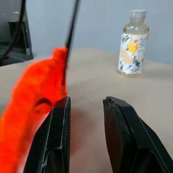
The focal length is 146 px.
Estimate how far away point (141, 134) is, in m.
0.061
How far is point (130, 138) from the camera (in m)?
0.061
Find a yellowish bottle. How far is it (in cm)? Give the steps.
Location: (133, 44)
Endpoints: (127, 75), (140, 9)
Size in pixels = √((140 - 127)² + (75 - 9)²) = 67 px
True size ≈ 17.3 cm
Distance = focal length · true size / size in pixels = 146 · 17.3 / 67 = 37.7 cm
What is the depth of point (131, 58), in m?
0.387
